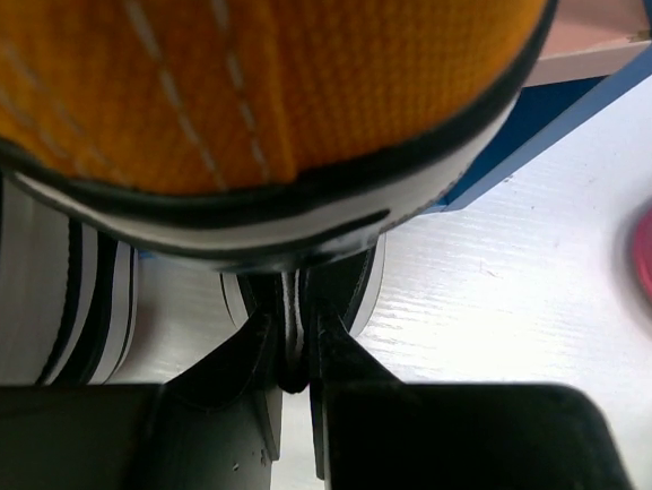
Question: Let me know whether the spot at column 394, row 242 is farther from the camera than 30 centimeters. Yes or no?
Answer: no

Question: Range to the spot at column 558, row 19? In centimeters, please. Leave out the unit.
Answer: 8.6

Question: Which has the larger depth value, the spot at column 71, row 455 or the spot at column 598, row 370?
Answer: spot at column 598, row 370

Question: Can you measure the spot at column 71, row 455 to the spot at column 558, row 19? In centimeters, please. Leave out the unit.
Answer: 10.2

